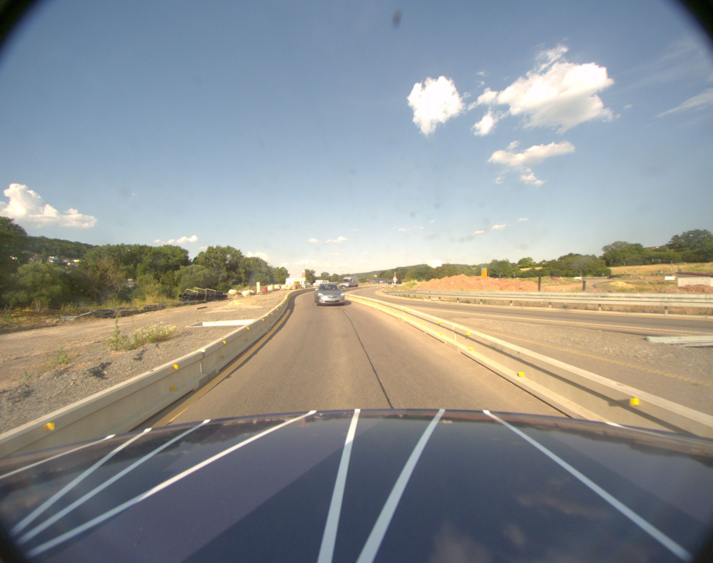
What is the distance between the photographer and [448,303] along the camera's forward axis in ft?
60.9

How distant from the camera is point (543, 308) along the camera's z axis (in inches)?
605

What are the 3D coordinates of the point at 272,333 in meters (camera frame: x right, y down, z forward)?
(-2.83, 1.62, 8.31)

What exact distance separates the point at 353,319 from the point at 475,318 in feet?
17.4

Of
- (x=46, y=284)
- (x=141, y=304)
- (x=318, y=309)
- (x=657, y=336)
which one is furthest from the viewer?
(x=46, y=284)

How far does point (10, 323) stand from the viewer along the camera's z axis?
39.4 feet

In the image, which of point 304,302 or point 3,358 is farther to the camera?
point 304,302

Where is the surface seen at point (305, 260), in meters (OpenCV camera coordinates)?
(-16.78, -7.65, 79.77)

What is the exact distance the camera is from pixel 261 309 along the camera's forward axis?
610 inches

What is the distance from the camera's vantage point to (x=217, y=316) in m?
13.2

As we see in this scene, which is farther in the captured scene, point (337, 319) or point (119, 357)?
point (337, 319)

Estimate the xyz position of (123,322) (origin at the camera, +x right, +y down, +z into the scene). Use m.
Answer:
(-12.51, 2.05, 13.39)

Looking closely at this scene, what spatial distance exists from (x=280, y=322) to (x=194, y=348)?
386cm

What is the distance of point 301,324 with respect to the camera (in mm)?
9678

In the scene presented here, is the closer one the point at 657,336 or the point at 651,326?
the point at 657,336

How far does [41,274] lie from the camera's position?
2909 inches

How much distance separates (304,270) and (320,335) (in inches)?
2898

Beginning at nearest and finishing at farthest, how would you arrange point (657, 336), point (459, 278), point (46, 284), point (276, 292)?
1. point (657, 336)
2. point (276, 292)
3. point (459, 278)
4. point (46, 284)

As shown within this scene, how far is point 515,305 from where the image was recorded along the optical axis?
690 inches

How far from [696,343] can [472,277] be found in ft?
180

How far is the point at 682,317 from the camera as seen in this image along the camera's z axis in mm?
9893

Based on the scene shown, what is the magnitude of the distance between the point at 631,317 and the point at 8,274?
128 m

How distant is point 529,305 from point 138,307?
29.0 metres
